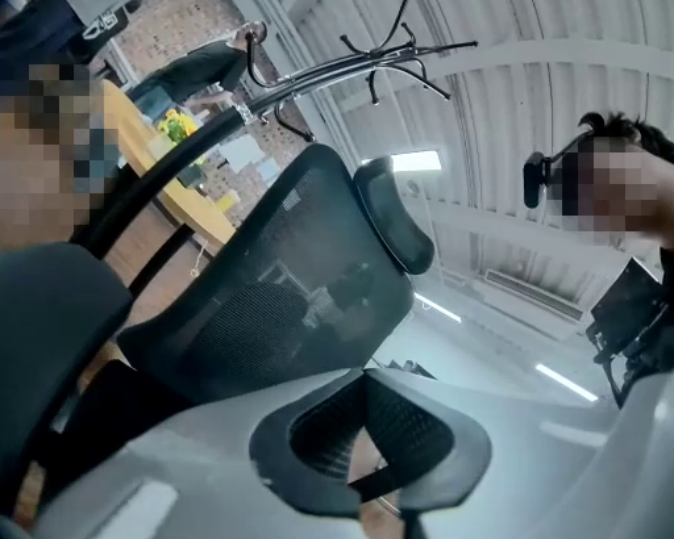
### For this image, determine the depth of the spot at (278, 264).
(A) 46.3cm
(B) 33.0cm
(B) 33.0cm

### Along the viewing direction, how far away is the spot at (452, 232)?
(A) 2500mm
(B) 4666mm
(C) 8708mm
(A) 2500mm

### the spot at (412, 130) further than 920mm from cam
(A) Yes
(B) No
(A) Yes

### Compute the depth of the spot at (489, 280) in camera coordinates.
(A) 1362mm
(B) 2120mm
(B) 2120mm

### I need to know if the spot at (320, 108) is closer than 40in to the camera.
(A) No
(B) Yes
(A) No

